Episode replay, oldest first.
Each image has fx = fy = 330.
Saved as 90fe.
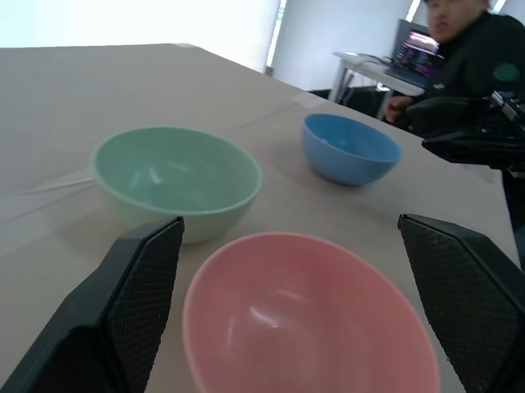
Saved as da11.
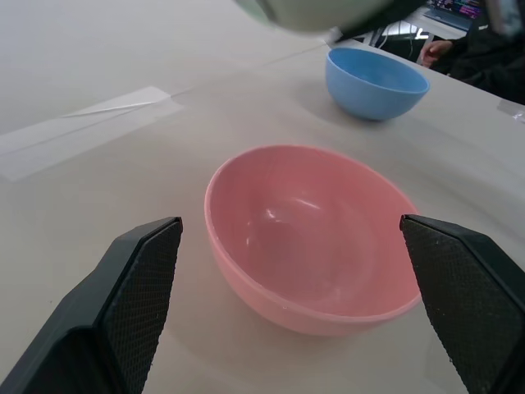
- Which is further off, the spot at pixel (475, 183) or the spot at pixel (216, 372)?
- the spot at pixel (475, 183)
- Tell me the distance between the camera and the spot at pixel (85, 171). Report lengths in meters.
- about 0.255 meters
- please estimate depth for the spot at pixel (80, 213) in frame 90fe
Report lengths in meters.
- about 0.272 meters
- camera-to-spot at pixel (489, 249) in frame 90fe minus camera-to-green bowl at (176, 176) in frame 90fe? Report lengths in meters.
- about -0.248 meters
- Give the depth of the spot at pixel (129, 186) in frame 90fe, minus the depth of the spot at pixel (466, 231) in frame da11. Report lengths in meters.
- 0.201 meters
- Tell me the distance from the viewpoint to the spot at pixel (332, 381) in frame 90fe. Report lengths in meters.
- about 0.196 meters
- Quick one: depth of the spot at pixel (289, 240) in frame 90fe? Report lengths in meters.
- about 0.222 meters
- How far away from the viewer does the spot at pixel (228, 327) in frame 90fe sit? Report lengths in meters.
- about 0.208 meters
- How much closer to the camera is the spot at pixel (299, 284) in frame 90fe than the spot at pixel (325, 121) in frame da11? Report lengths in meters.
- 0.159 meters
